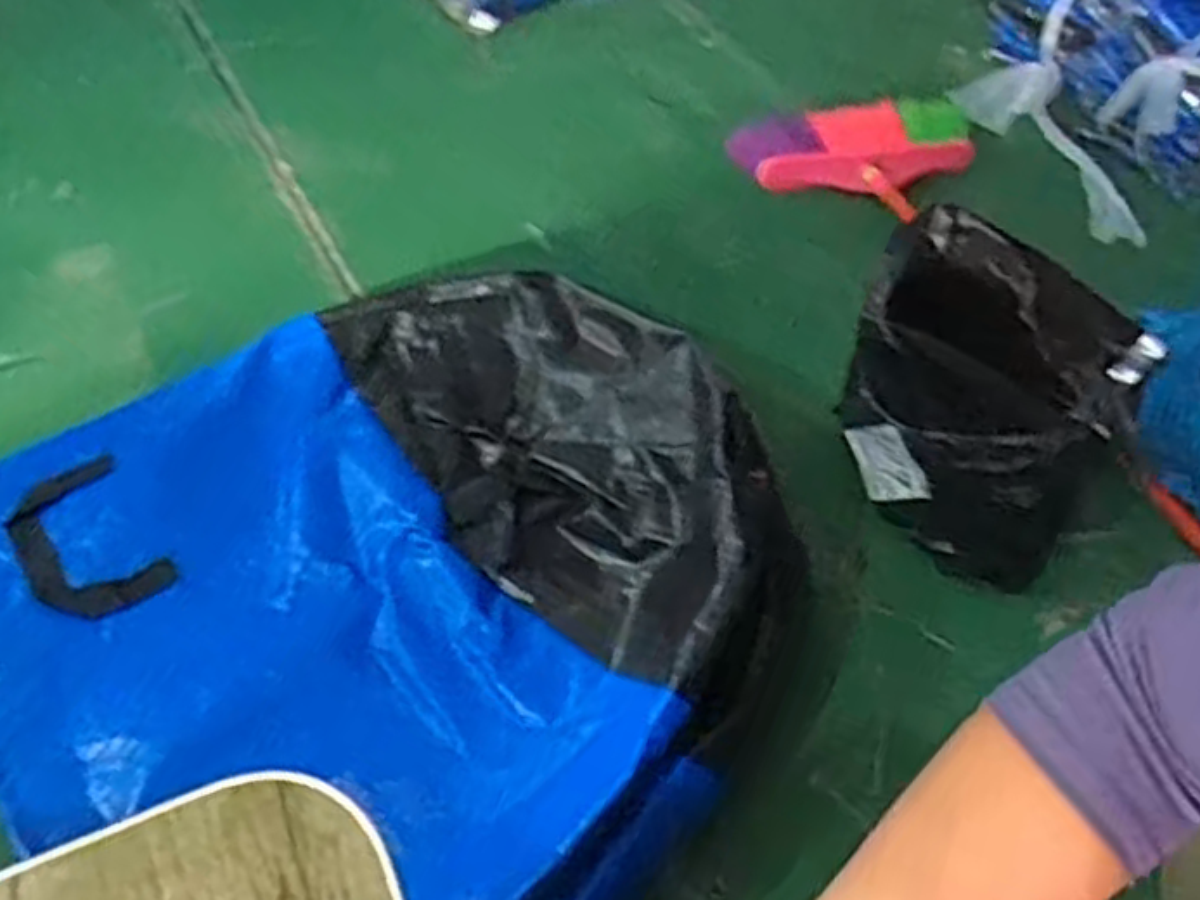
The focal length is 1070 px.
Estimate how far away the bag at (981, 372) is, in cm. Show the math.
Edges: (1064, 267), (895, 524)
Physical size ≈ 28.1 cm
Size in the image = √((1064 - 895)² + (524 - 267)²) = 308 px
Distance from the camera = focal length × physical size / size in the image = 1070 × 28.1 / 308 = 97.6 cm
